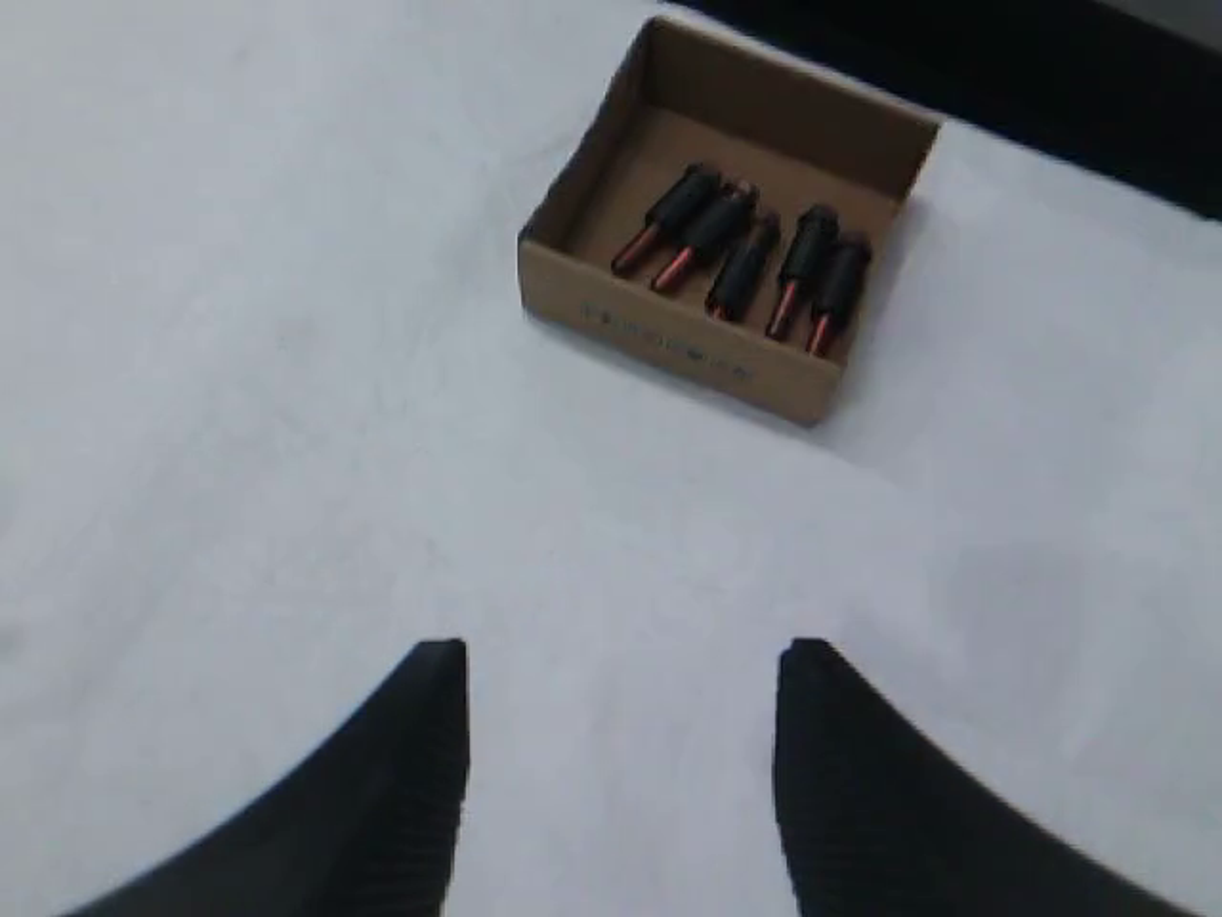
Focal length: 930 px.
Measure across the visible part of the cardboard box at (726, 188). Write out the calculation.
Actual span ≈ 16.4 cm
Endpoints: (658, 368), (777, 58)
Span in pixels = √((777 - 658)² + (368 - 58)²) = 332 px
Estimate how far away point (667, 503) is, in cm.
39.8
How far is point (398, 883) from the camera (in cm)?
8.3
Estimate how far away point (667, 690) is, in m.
0.37
